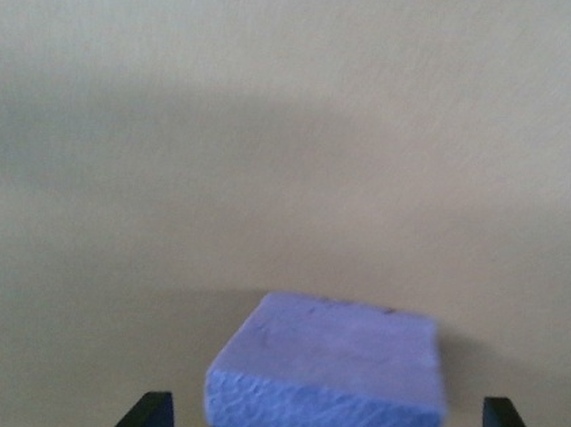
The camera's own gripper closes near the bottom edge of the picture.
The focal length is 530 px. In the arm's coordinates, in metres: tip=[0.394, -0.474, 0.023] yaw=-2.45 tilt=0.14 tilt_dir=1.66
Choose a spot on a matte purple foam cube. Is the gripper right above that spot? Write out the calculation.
Matte purple foam cube: at (326, 399)
Going straight down, the gripper lands at: (329, 423)
Offset right in the picture ≈ 0.004 m
Offset up in the picture ≈ 0.025 m
Picture right, in the arm's axes = (cos(yaw), sin(yaw)) = (cos(-2.45), sin(-2.45)) = (-0.770, -0.638)
Picture up, in the arm's axes = (-sin(yaw), cos(yaw)) = (0.638, -0.770)
Move = offset right × picture right + offset up × picture up = 0.004 × (-0.770, -0.638) + 0.025 × (0.638, -0.770) = (0.013, -0.022) m
New position = tip + move = (0.394, -0.474) + (0.013, -0.022) = (0.407, -0.496) m
Length of the move = √(0.013² + (-0.022)²) = 0.026 m
Lined up (within 0.02 m)? 0.026 ≥ 0.02, so no
